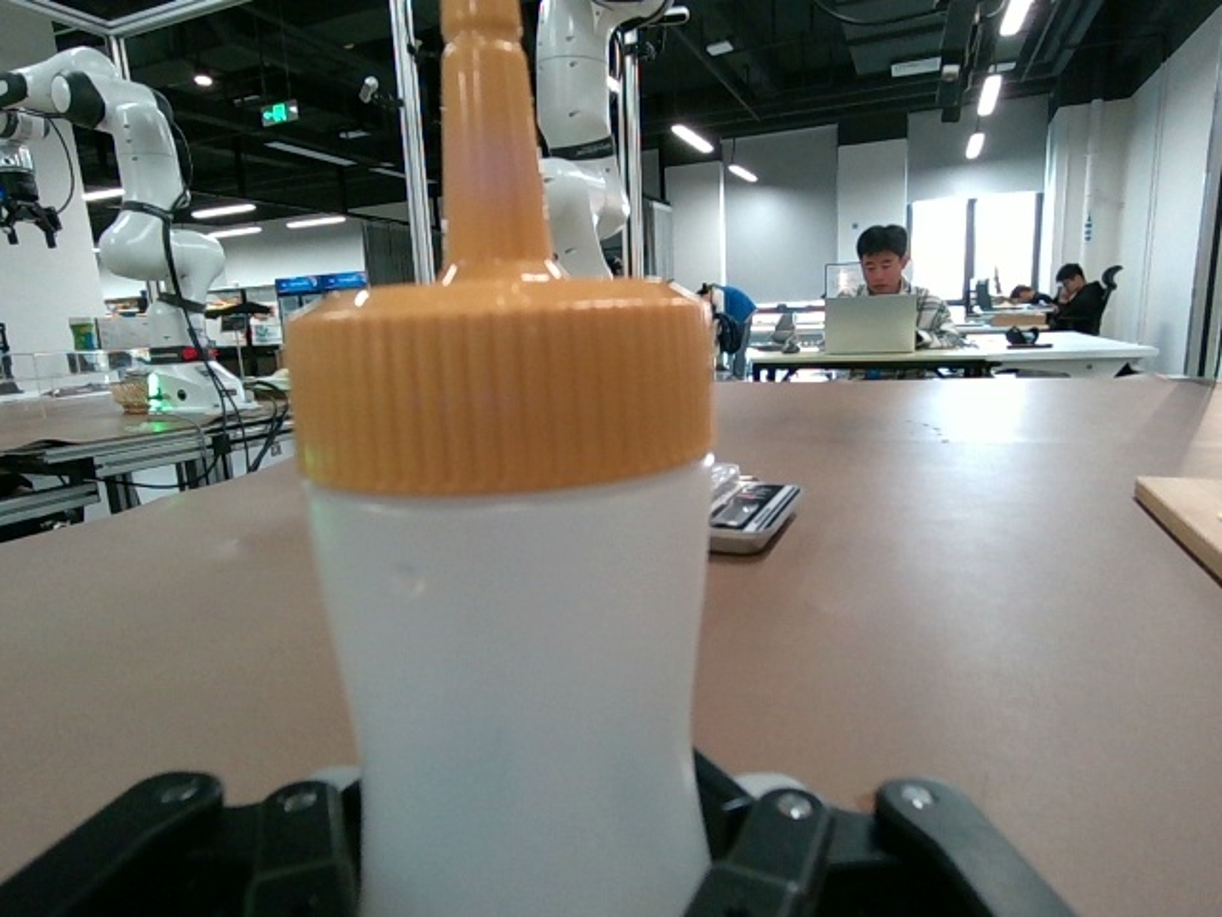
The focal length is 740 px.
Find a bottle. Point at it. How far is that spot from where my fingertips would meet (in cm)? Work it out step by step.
Where the fingertips would meet: pixel (567, 731), depth ≈ 16.4 cm
Bottle: pixel (506, 419), depth ≈ 7.0 cm
Ahead = object depth − fingertip depth = 7.0 − 16.4 = -9.4 cm
Right of the fingertips ≈ 0.0 cm
Down from the fingertips ≈ -6.4 cm
Straight-line distance = √(ahead² + right² + down²) = √((-9.4)² + 0.0² + (-6.4)²) = 11.4 cm
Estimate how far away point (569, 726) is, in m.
0.077
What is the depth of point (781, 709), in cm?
30.9
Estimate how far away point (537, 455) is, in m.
0.071
